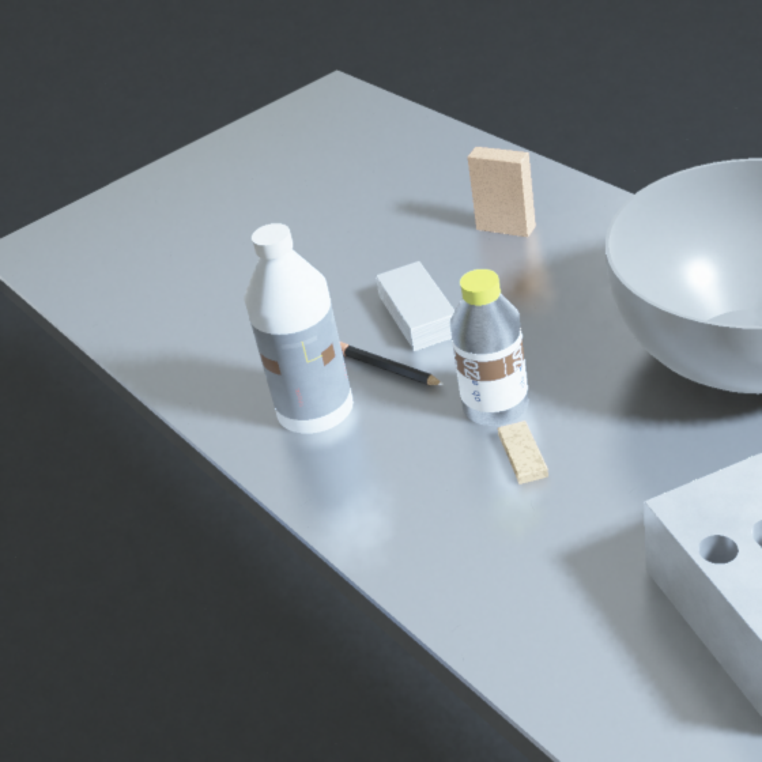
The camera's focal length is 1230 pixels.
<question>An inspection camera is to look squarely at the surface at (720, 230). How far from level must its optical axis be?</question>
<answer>26°</answer>
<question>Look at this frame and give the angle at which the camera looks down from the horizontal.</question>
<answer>39°</answer>
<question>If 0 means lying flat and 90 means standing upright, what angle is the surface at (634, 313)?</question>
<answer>85°</answer>
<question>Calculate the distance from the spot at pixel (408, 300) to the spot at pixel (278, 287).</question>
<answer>19.6 cm</answer>
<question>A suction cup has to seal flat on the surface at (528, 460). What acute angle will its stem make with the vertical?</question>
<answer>0°</answer>
